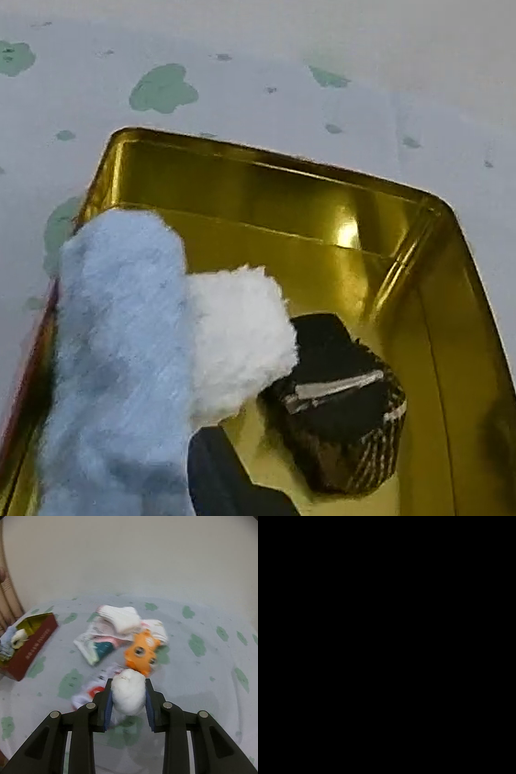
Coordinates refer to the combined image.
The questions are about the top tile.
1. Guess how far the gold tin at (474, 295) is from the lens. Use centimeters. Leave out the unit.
24.1
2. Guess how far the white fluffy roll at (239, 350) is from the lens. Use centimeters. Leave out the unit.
18.2
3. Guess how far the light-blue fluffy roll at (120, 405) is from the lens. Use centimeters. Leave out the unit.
14.3
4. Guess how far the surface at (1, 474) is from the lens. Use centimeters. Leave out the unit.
12.8
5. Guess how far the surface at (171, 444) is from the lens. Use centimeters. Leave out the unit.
14.0
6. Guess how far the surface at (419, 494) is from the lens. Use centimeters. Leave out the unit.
21.8
